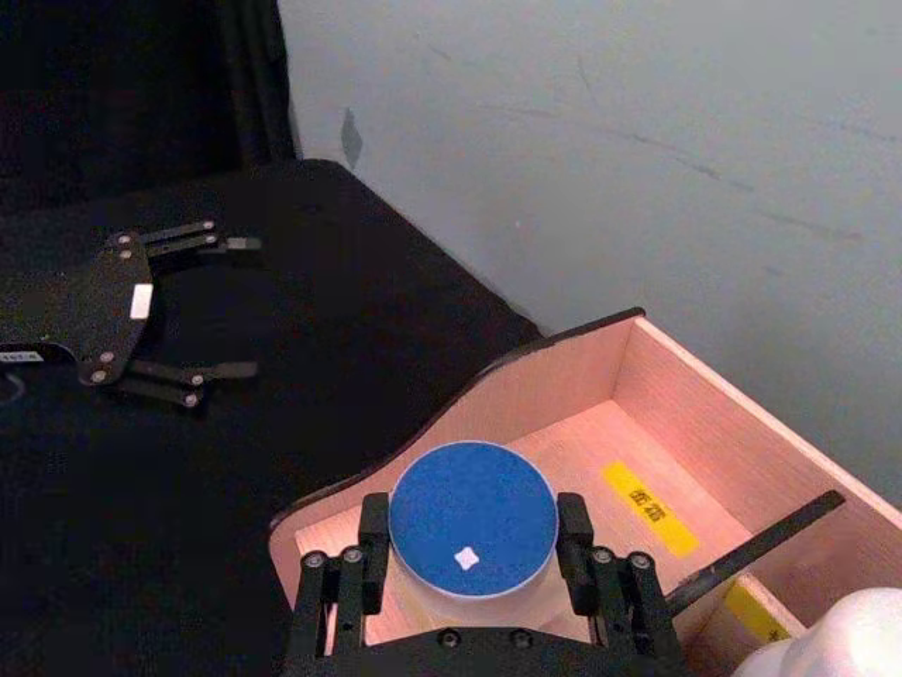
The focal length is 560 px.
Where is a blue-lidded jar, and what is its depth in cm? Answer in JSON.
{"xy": [471, 536], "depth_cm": 15.1}
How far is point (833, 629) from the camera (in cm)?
10.1
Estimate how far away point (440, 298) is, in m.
0.51
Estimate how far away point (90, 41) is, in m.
0.69
